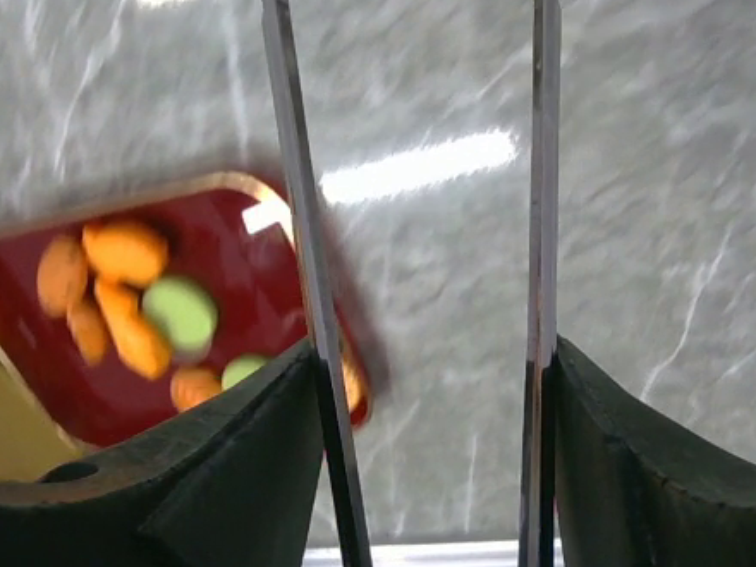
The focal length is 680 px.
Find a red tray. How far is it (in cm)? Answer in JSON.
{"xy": [224, 222], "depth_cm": 35.3}
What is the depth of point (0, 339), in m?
0.420
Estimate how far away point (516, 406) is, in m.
0.385
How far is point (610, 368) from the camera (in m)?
0.358
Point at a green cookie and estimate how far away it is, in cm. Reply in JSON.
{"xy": [177, 304], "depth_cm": 38.0}
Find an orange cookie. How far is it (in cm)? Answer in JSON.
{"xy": [62, 268], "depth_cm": 38.3}
